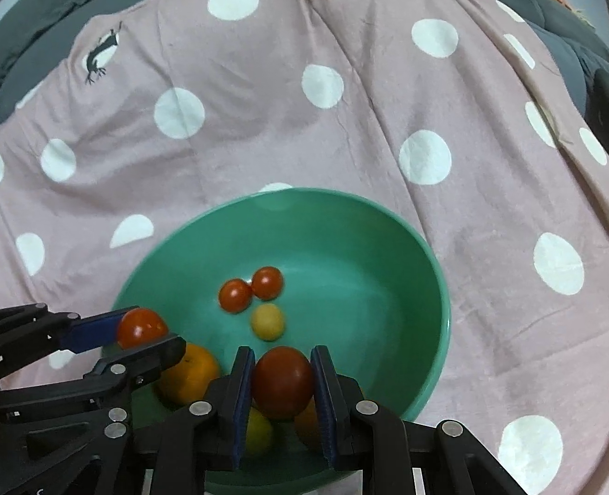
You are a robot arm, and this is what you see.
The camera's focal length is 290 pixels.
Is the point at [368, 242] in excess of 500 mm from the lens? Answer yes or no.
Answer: no
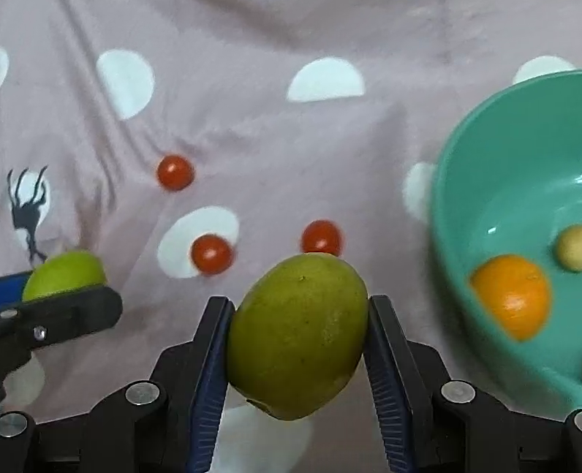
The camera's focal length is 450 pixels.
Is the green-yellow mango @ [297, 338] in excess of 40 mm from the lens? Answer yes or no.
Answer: yes
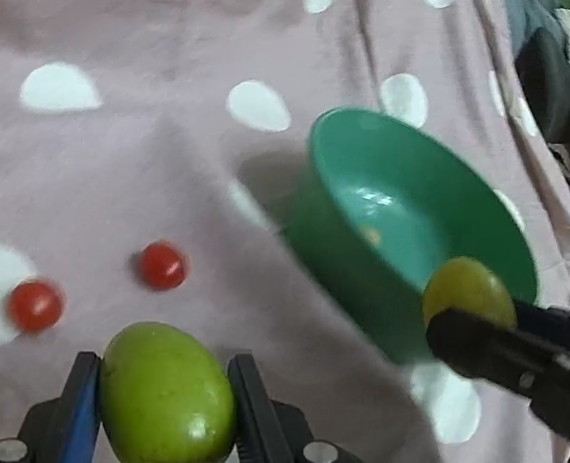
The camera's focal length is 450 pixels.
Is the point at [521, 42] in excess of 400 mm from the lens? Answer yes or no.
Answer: yes
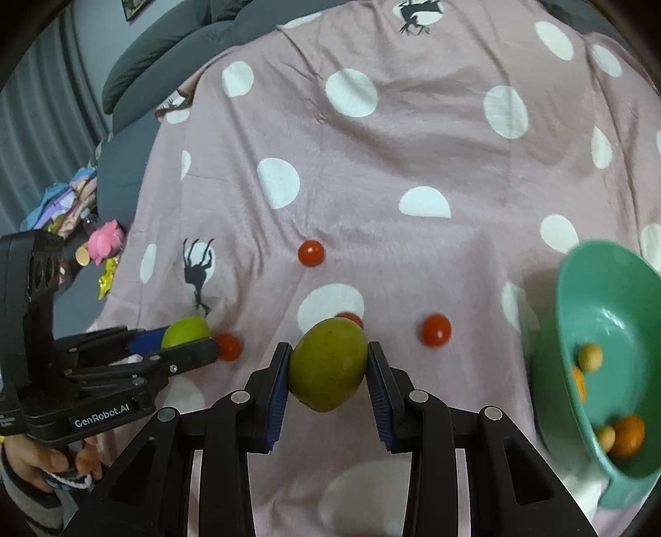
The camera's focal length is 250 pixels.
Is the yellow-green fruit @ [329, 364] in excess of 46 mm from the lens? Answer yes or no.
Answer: yes
